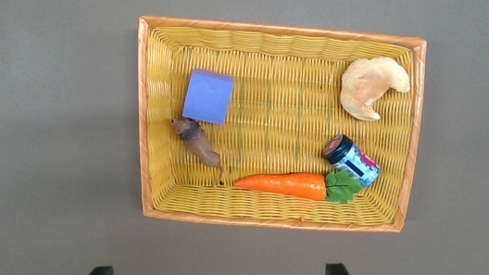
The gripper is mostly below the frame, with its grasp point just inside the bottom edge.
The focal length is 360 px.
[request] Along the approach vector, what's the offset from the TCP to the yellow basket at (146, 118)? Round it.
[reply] 13 in
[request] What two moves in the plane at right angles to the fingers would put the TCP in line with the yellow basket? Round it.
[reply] 5 in left, 2 in up
